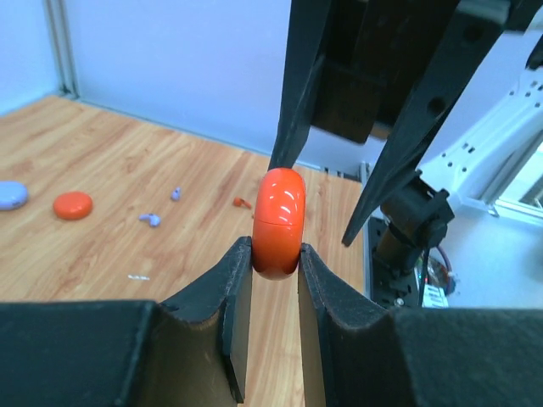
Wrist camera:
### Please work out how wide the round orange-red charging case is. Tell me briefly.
Maybe 0.8 inches.

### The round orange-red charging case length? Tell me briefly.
Somewhere around 1.8 inches.

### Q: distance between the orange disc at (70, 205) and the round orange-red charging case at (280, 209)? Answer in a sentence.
I get 17.3 inches.

